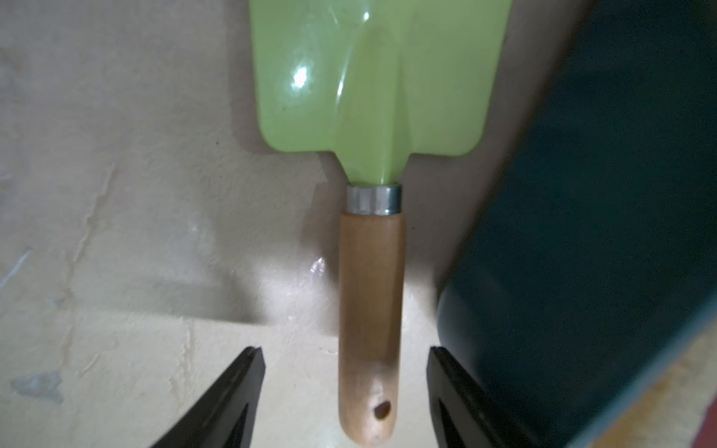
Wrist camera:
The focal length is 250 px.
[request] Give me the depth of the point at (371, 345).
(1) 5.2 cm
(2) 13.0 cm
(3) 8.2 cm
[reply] (3)
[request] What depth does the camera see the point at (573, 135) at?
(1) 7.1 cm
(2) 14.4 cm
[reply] (1)
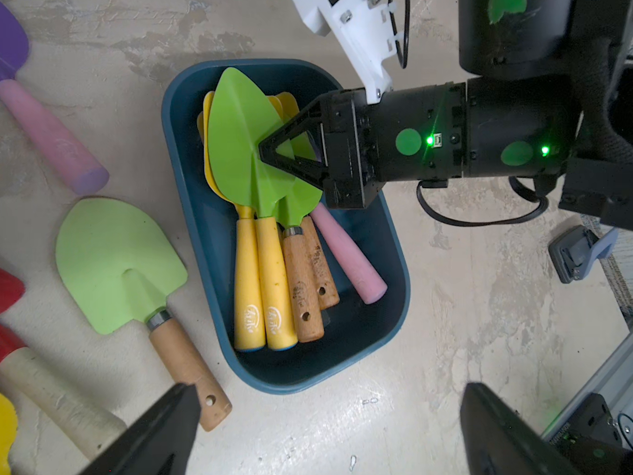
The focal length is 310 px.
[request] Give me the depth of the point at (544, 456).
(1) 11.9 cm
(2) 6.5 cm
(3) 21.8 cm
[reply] (2)
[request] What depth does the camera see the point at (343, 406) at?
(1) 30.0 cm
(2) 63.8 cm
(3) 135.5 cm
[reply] (1)
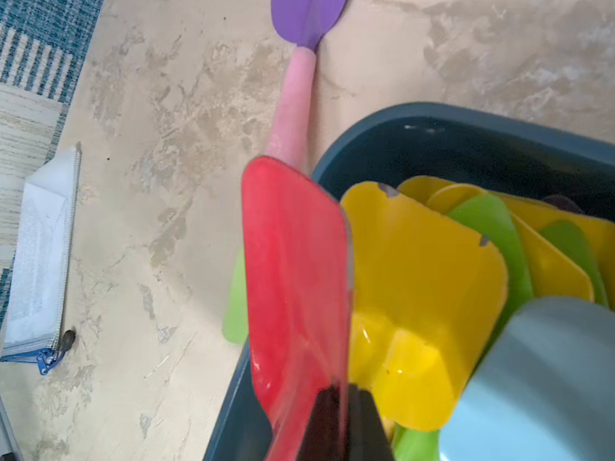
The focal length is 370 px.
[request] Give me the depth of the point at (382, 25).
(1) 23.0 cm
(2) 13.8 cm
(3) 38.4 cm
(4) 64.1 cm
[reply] (1)
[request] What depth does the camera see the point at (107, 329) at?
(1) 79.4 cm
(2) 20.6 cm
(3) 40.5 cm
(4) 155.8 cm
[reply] (3)
